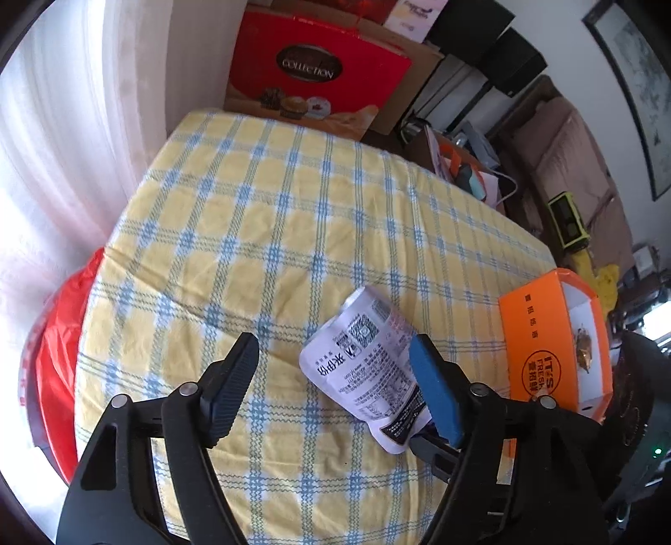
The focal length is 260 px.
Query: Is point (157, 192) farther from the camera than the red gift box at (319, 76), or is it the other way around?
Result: The red gift box at (319, 76), I'd say.
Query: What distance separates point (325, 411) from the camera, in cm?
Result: Its depth is about 12.9 cm.
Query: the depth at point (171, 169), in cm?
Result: It's about 15.6 cm away.
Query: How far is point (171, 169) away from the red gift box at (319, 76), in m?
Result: About 0.351 m.
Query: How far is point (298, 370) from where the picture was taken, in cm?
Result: Maybe 13.5 cm.
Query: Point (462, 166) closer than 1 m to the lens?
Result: yes
